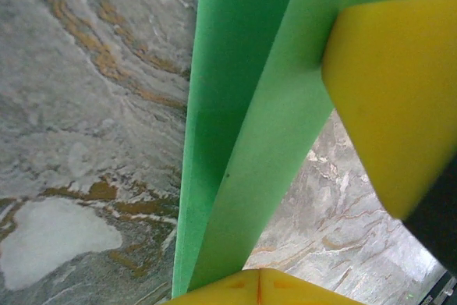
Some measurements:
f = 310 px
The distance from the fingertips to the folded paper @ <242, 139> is 4.8cm.
